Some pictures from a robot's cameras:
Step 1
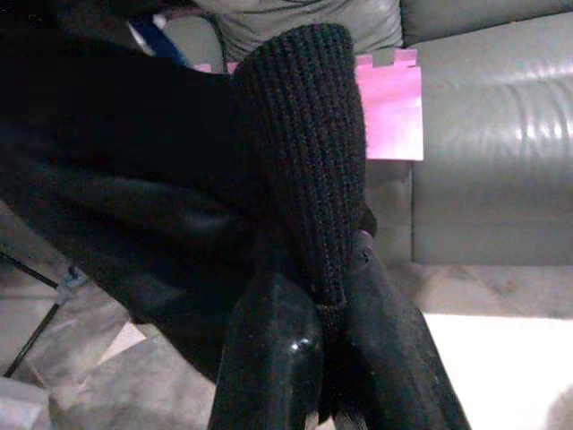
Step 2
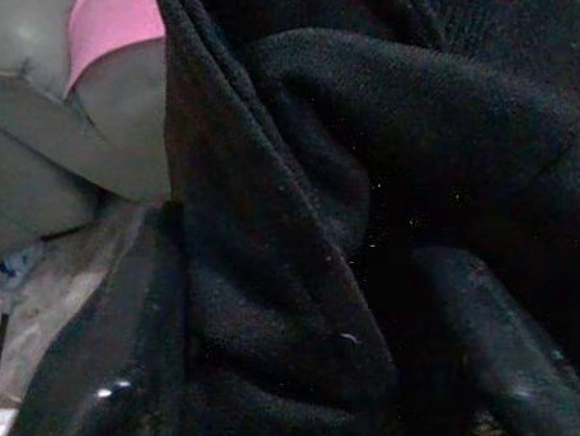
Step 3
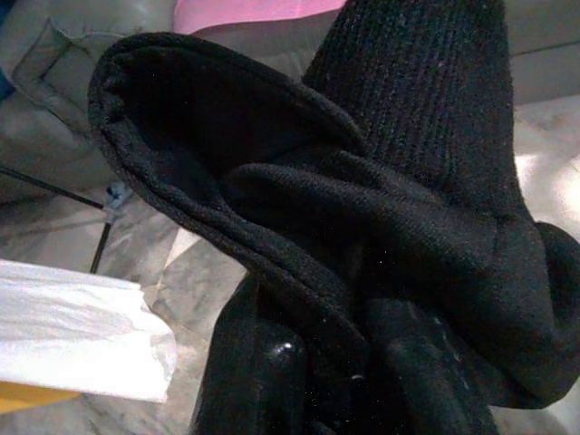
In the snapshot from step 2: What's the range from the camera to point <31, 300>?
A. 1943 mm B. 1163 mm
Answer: B.
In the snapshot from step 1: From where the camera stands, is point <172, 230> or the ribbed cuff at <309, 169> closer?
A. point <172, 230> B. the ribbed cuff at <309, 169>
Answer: B.
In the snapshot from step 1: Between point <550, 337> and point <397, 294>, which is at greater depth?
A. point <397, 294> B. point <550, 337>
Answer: B.
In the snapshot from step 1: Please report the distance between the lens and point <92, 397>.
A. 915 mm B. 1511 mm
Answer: A.
